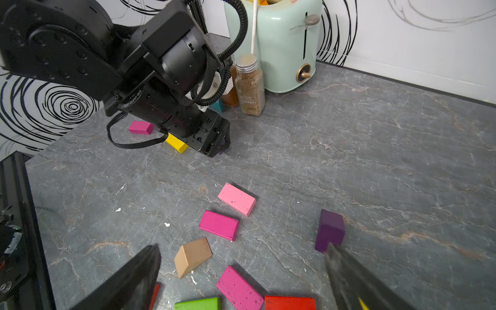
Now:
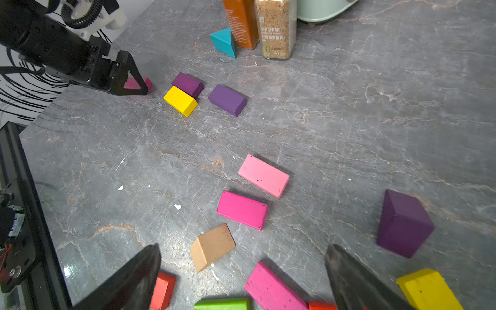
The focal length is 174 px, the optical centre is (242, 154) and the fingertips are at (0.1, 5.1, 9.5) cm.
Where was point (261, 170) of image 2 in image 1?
[235, 194]
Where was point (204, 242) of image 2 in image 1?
[187, 249]
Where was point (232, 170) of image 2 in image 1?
[213, 195]
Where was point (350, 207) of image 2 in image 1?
[298, 222]
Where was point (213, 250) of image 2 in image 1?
[194, 256]
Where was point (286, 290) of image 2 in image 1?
[248, 286]
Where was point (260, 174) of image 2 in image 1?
[234, 197]
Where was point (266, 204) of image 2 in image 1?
[238, 220]
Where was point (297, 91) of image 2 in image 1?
[265, 138]
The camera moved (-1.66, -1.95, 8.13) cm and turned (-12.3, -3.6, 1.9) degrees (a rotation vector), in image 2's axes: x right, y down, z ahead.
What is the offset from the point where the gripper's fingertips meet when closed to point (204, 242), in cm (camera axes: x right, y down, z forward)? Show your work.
Match in image 1: (187, 249)
Lens distortion: small
Without the rotation = (187, 249) rotated by (12.3, 3.6, -1.9) degrees = (205, 205)
Shift in y = 205 − 242 = -37 px
Pixels from centre = 205 − 154 = 51 px
Depth = (focal length × move down − pixels from centre × move ahead) / shift = (174 × (-1.95) − 51 × 8.13) / (-37) = (-339.3 − 414.63) / (-37) = -753.93 / (-37) = 20.4 cm
Right of the camera ≈ -4.5 cm
Down from the camera ≈ 9.6 cm
From the fingertips = (right, down, depth) − fingertips = (-4.5, 9.6, 20.4) − (0.1, 5.1, 9.5) = (-4.6, 4.5, 10.9) cm
Between the fingers? no
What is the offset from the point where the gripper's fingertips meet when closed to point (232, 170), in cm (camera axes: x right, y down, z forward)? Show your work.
Match in image 1: (213, 195)
Lens distortion: small, but non-square pixels can throw off triangulation
Estimated depth ≈ 25.0 cm
Right of the camera ≈ -1.5 cm
Down from the camera ≈ 2.1 cm
From the fingertips = (right, down, depth) − fingertips = (-1.5, 2.1, 25.0) − (0.1, 5.1, 9.5) = (-1.6, -3.0, 15.5) cm
Between the fingers? no
